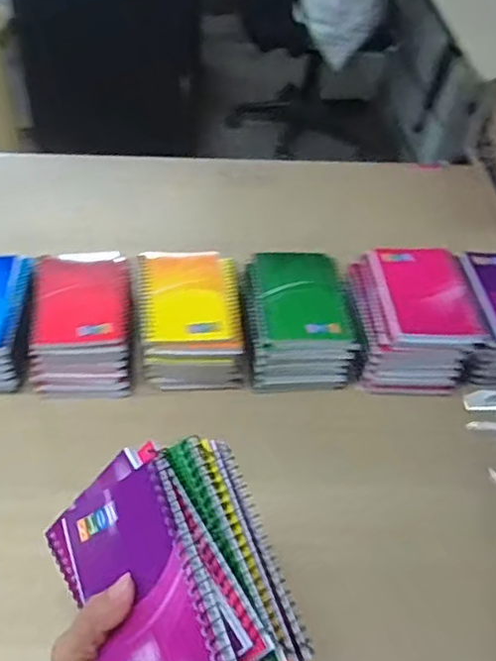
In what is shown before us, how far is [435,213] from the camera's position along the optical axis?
95.6cm

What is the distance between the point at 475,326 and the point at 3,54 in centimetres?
229.7

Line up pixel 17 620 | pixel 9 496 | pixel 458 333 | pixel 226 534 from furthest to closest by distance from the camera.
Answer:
1. pixel 458 333
2. pixel 9 496
3. pixel 17 620
4. pixel 226 534

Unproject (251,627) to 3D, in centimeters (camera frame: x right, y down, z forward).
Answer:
(0.1, 14.9, 31.8)

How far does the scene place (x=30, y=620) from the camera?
46.3cm

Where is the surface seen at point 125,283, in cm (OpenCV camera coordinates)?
(-13.1, -5.0, 64.9)

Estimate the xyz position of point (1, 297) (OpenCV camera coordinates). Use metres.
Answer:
(-0.248, -0.033, 0.603)

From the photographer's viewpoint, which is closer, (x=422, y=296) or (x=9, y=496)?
(x=9, y=496)

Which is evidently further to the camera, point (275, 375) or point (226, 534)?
point (275, 375)

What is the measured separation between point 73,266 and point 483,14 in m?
0.775

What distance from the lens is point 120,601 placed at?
1.089 ft

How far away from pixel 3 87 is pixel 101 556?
2491mm

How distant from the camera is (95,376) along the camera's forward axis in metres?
0.595

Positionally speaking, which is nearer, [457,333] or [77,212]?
[457,333]

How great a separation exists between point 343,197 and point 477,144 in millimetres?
243

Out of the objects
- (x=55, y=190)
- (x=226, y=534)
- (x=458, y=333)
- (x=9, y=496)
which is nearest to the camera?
(x=226, y=534)

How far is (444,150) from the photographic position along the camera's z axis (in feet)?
8.523

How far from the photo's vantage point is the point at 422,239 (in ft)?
3.191

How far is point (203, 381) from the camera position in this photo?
63.6 cm

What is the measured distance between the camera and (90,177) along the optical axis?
872 mm

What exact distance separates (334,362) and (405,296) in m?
0.099

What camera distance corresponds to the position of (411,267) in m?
0.677

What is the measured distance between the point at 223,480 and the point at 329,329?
0.902 ft
